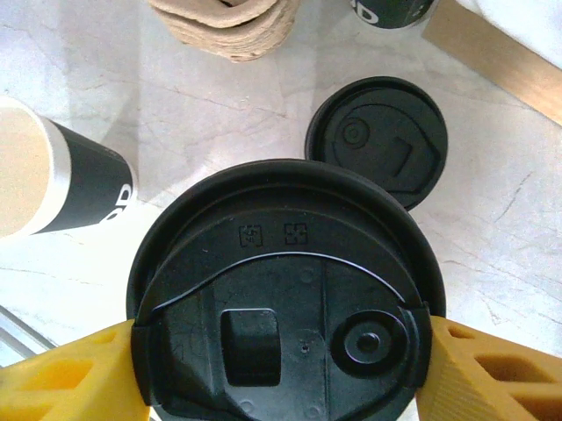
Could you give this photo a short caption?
Yellow gripper fingers hold a black plastic lid above a pale marbled surface.
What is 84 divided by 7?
84 divided by 7 is 12.
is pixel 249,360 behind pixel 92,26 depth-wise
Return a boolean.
false
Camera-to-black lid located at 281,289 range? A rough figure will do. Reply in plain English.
About 79 mm.
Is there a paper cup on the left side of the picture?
Yes, a cup with a dark printed outside and a pale rim is on the left.
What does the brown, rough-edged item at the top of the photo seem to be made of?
It looks like molded paper pulp or cardboard.
